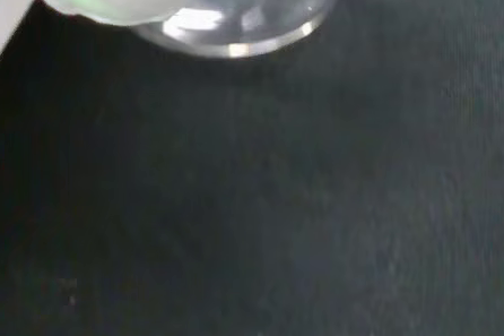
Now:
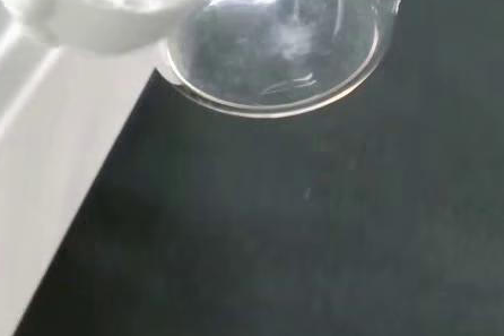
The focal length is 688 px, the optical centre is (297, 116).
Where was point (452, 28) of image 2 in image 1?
out of view
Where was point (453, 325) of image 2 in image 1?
[484, 95]
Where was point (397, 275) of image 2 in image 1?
[422, 46]
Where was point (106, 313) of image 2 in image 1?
[97, 71]
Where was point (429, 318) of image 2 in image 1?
[458, 88]
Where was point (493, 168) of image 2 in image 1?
out of view
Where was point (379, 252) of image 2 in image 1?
[402, 24]
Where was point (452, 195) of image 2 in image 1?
out of view
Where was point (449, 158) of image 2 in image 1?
out of view
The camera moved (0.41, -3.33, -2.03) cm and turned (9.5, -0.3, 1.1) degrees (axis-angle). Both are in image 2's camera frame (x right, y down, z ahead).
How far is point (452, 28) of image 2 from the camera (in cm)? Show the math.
Match in image 1: out of view, so can't triangulate
Depth ≈ 27.7 cm
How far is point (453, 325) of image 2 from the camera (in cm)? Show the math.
Match in image 1: (484, 95)
Lens distortion: small
Corrected for the turn = (484, 95) rotated by (-9.5, 0.3, -1.1) degrees = (490, 206)
Disparity in y = 206 - 325 = -119 px
Pixels from centre = 206 - 116 = 90 px
Depth = (focal length × move down - pixels from centre × move ahead) / disparity = (688 × (-3.33) - 90 × (-2.03)) / (-119) = (-2291.04 - (-182.7)) / (-119) = -2108.34 / (-119) = 17.7 cm
